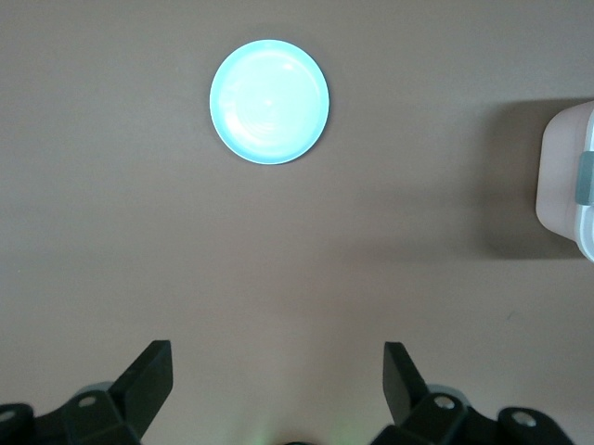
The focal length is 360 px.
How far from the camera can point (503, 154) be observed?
57.4cm

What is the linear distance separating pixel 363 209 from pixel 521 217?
26.2 cm

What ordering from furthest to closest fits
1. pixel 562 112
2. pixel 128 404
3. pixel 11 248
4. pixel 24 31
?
1. pixel 11 248
2. pixel 24 31
3. pixel 562 112
4. pixel 128 404

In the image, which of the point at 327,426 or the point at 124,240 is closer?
the point at 124,240

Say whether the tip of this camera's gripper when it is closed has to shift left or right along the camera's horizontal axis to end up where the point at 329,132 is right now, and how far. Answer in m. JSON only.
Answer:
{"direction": "right", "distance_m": 0.058}

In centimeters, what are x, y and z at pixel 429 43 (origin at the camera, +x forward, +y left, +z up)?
(54.6, -19.8, 28.1)

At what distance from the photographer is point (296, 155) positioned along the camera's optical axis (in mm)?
569

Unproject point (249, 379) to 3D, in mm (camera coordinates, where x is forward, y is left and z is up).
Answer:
(669, 95, -286)

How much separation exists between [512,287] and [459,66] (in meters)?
0.380

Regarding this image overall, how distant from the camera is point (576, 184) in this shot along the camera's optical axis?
17.50 inches

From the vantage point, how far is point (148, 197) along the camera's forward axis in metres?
0.608

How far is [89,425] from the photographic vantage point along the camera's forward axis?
93mm

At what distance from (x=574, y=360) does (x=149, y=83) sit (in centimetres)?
87.1

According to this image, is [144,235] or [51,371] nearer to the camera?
[144,235]

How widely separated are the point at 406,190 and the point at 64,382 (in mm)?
728

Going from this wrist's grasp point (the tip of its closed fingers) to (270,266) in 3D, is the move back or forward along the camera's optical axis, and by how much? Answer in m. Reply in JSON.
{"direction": "forward", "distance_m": 0.460}

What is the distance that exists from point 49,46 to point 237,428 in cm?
74.1

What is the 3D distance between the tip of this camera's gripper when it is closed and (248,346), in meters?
0.522

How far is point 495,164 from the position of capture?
0.577 metres

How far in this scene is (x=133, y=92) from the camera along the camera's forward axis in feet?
1.885

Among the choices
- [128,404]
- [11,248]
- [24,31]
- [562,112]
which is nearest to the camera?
[128,404]

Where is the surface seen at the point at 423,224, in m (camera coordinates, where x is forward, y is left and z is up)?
(0.601, -0.207, 0.003)

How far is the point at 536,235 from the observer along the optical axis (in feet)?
1.961

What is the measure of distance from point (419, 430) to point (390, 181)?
52.8 cm

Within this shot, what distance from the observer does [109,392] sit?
116 mm

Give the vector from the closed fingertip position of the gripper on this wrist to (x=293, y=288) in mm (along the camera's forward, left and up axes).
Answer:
(466, 0, -47)

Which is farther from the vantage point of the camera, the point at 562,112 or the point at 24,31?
the point at 24,31
